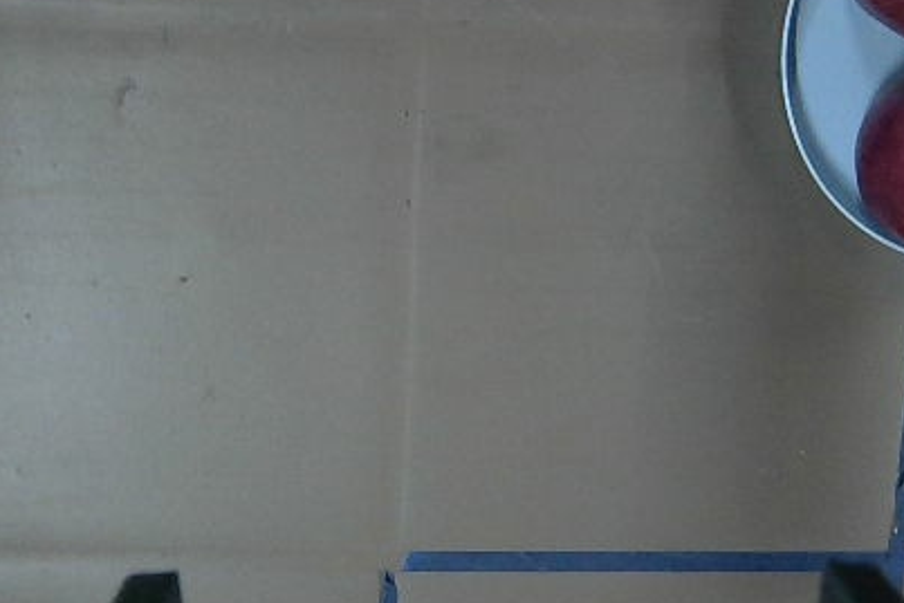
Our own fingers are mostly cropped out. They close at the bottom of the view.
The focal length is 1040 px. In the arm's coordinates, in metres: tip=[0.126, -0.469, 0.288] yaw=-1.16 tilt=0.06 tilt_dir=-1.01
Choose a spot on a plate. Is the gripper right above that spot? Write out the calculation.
Plate: pixel (844, 54)
Where the gripper would land: (405, 284)
Offset right in the image ≈ 0.185 m
Offset up in the image ≈ 0.093 m
Image right, in the arm's axes = (cos(yaw), sin(yaw)) = (cos(-1.16), sin(-1.16)) = (0.399, -0.917)
Image up, in the arm's axes = (-sin(yaw), cos(yaw)) = (0.917, 0.399)
Move = offset right × image right + offset up × image up = 0.185 × (0.399, -0.917) + 0.093 × (0.917, 0.399) = (0.159, -0.133) m
New position = tip + move = (0.126, -0.469) + (0.159, -0.133) = (0.285, -0.602) m
Distance to move = √(0.159² + (-0.133)²) = 0.207 m
Lined up (within 0.02 m)? 0.207 ≥ 0.02, so no
